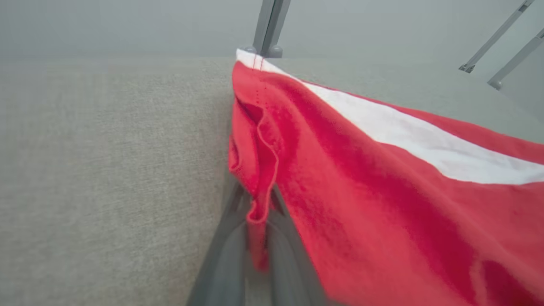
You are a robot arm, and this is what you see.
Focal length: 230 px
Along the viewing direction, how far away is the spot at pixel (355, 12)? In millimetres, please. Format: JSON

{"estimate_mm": 616}

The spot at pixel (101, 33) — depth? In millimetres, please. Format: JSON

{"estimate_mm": 388}

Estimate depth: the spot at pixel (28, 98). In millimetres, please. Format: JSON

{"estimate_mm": 139}

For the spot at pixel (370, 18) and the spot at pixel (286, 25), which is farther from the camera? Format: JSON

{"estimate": "spot at pixel (370, 18)"}

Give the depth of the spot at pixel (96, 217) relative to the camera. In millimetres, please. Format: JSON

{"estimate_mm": 101}

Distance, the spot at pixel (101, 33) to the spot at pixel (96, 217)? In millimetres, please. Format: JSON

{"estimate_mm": 430}

